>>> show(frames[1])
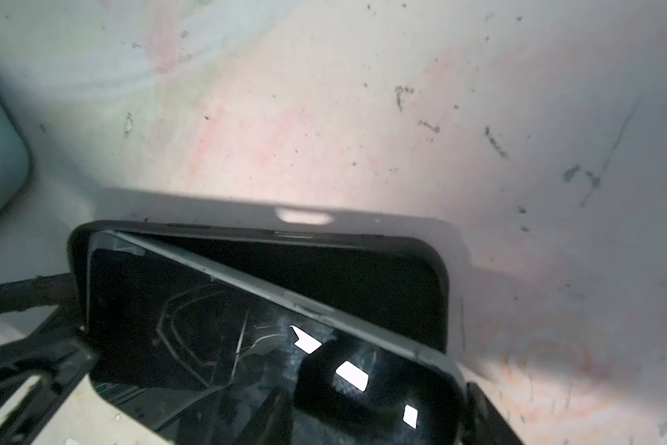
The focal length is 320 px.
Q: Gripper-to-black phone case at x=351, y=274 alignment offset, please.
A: Left: 5 mm / up: 24 mm
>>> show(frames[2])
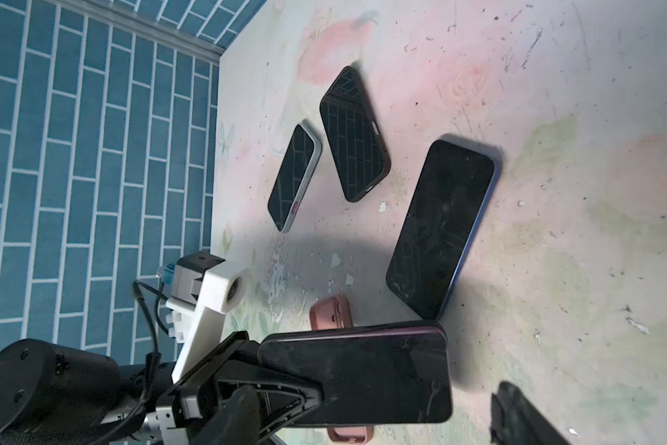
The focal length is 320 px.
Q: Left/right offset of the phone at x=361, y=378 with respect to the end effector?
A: Left: 5 mm
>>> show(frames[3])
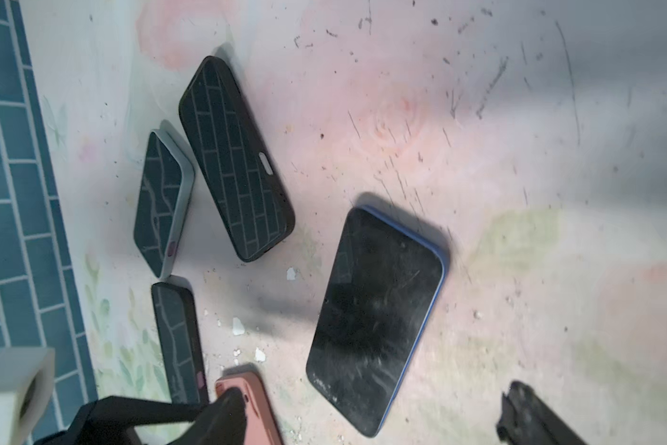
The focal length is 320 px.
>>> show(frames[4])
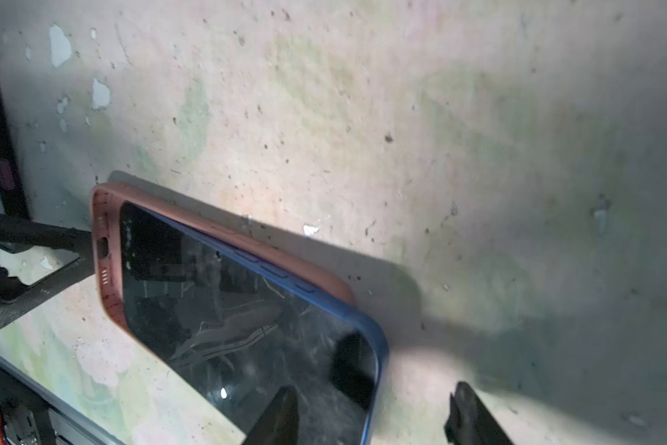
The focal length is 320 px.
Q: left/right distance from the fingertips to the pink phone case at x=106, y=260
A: Left: 138 mm
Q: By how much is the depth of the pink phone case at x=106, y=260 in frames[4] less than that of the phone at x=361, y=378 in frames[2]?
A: 61 mm
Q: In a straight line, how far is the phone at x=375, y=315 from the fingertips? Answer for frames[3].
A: 114 mm
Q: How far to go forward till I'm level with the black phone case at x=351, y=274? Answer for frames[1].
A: 25 mm
